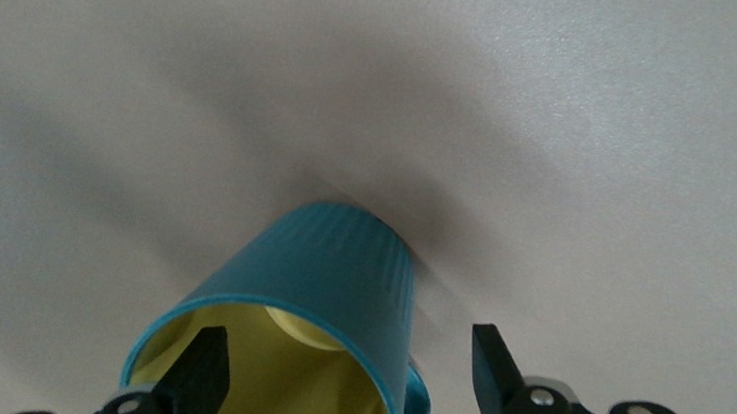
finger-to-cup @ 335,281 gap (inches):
1.2
